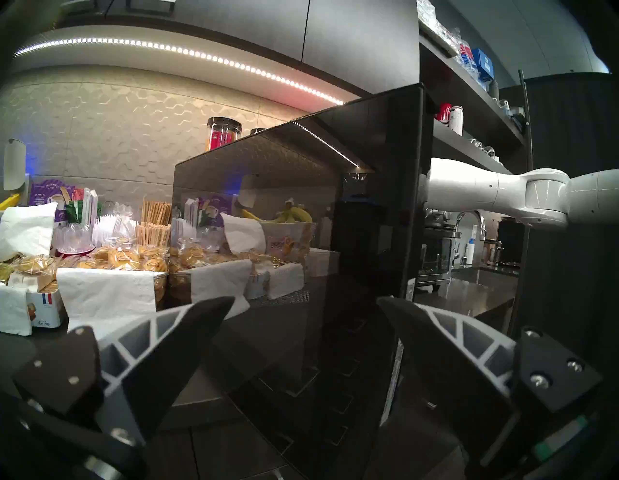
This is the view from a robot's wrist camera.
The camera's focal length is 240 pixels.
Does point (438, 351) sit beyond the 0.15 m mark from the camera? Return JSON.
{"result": false}
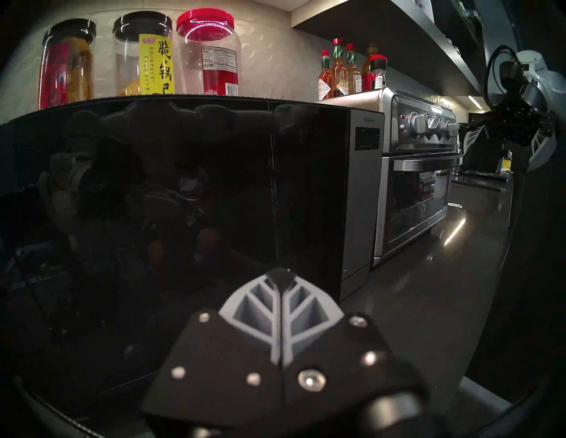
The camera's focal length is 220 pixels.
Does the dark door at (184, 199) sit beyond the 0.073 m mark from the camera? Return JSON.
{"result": true}
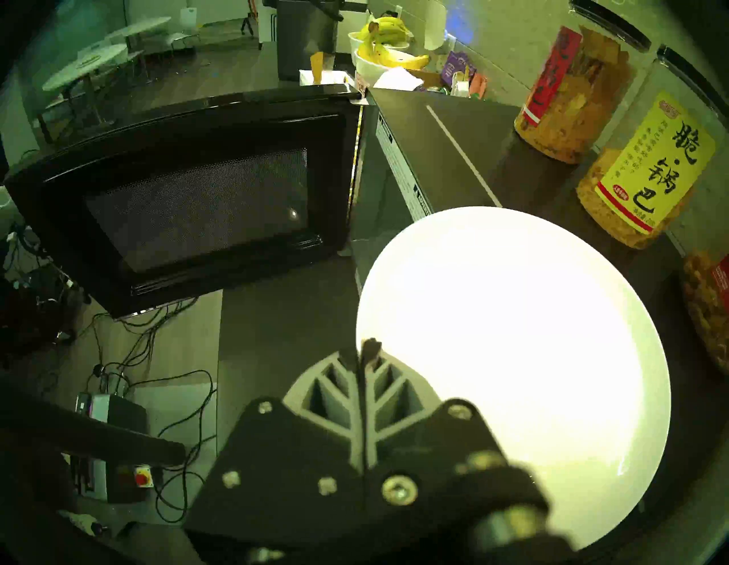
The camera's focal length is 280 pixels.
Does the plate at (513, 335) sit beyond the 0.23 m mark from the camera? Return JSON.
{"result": false}
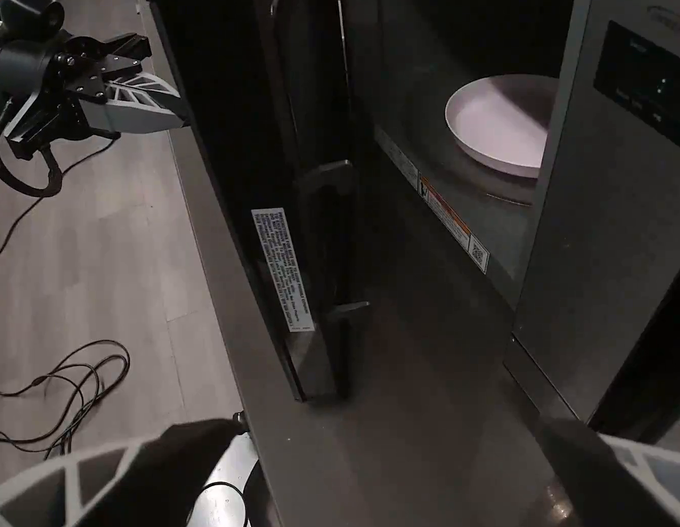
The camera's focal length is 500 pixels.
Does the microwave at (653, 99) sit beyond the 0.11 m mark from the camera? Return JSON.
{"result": true}
